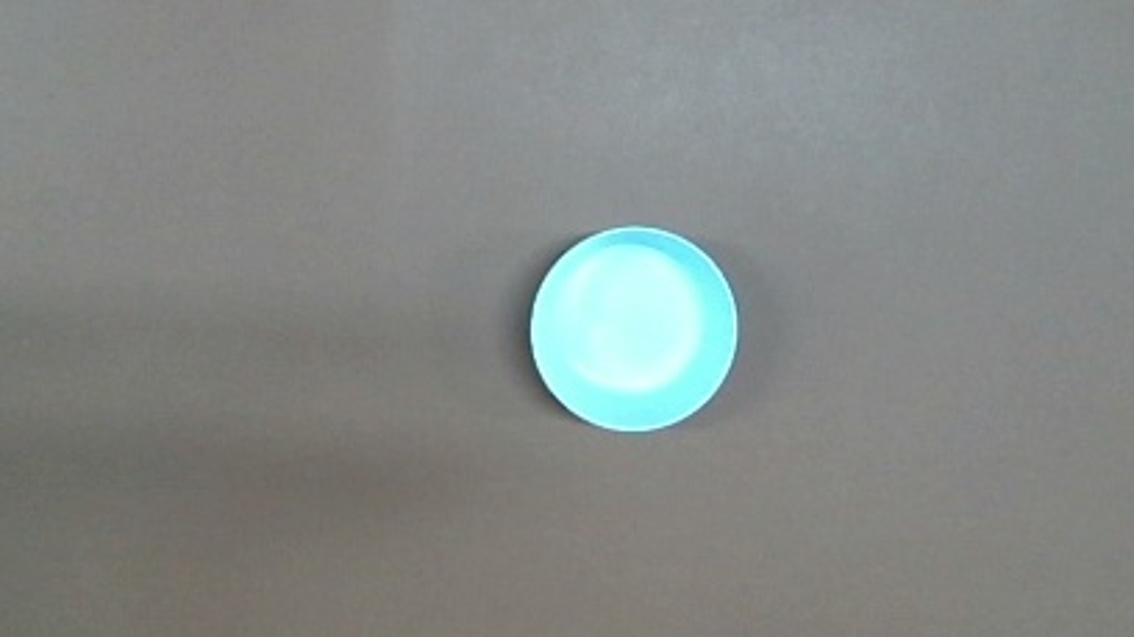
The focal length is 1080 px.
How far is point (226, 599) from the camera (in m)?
0.691
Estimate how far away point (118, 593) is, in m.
0.690
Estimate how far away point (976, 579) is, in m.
0.692
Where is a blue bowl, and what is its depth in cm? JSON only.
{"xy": [635, 307], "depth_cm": 66.2}
